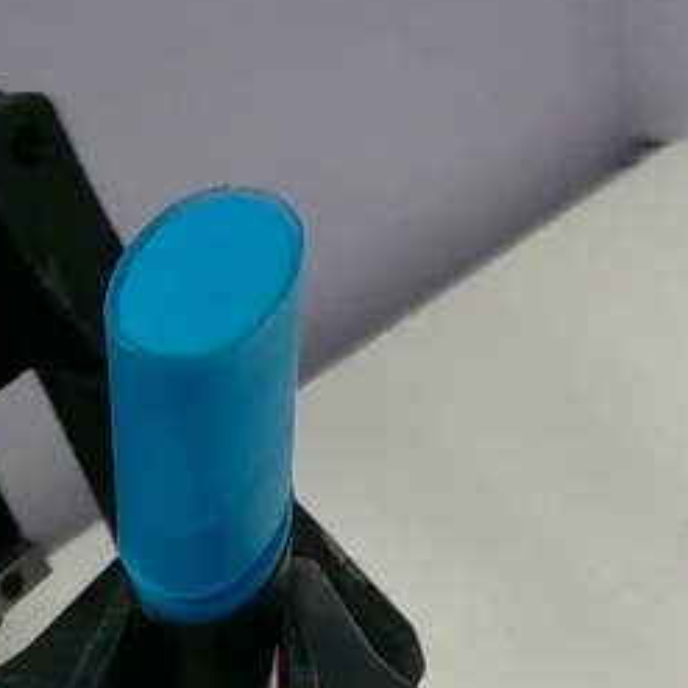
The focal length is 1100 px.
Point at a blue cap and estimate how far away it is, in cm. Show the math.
Pixel: (204, 293)
Opposite edges: (112, 406), (293, 406)
Apparent size = 293 - 112 = 181 px
Physical size ≈ 1.7 cm
Depth = focal length * physical size / apparent size = 1100 * 1.7 / 181 = 10.3 cm
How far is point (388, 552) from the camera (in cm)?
71.6
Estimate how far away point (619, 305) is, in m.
0.789
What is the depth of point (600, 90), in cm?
90.0
